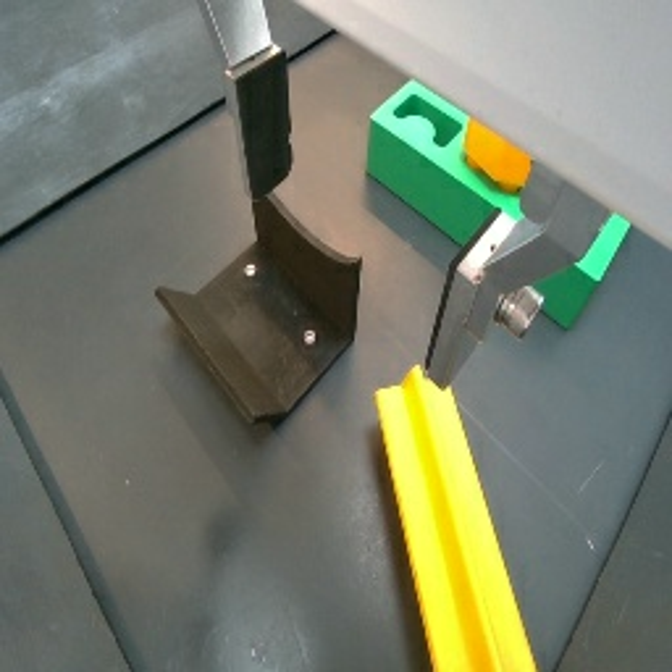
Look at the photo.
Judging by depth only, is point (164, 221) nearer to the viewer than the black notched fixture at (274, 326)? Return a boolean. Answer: False
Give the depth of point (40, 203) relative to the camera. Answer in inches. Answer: It's roughly 15.5 inches from the lens.
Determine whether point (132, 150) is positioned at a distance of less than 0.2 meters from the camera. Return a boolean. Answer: False
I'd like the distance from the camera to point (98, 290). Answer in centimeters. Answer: Maybe 36.3 centimeters.
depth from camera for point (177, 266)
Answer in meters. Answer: Its depth is about 0.376 meters.
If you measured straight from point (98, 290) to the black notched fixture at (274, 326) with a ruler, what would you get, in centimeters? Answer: approx 16.4 centimeters
